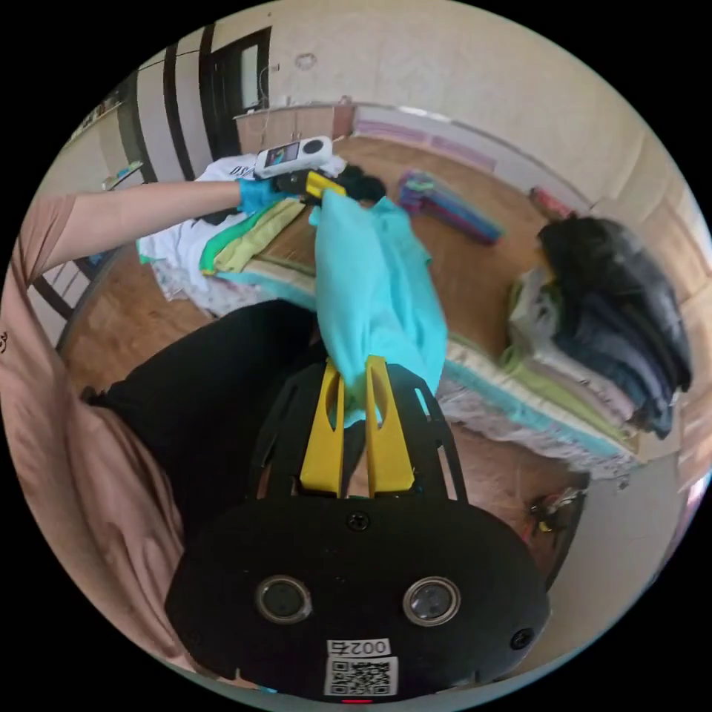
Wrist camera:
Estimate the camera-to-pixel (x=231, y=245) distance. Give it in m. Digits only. 0.413
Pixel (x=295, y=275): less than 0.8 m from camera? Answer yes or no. Yes.
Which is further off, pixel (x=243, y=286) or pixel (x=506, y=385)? pixel (x=243, y=286)
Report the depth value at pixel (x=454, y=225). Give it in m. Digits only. 0.604
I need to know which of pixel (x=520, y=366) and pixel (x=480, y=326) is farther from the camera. pixel (x=480, y=326)
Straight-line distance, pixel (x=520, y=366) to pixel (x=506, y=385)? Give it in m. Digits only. 0.057
